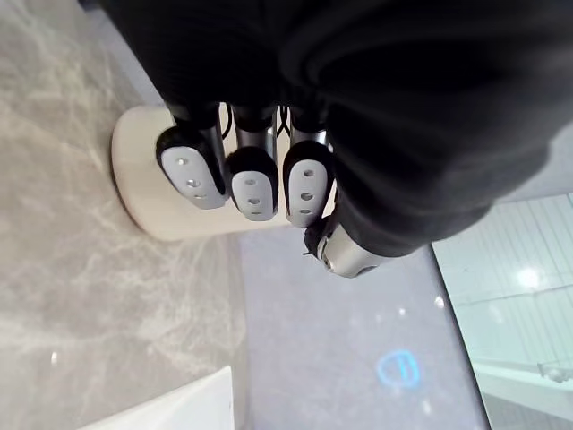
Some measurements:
1. How far back from the spot at column 435, row 111 is the spot at column 316, row 141 along the optical axis?
0.049 metres.
2. How far back from the spot at column 478, row 29 is the spot at column 376, row 251 along the optical axis?
0.057 metres.
3. How far back from the spot at column 354, row 211 is the spot at column 269, row 172 along the optical axis?
0.026 metres.
4. Camera distance of the spot at column 549, row 25?
0.032 metres.
5. Distance between the spot at column 435, row 111 and the spot at column 376, row 251 please
0.055 metres.
6. I'm wondering how far the spot at column 316, row 141 is from the spot at column 549, row 25.
0.065 metres.
7. Distance, the spot at column 354, row 211 to the spot at column 478, row 29?
0.046 metres.
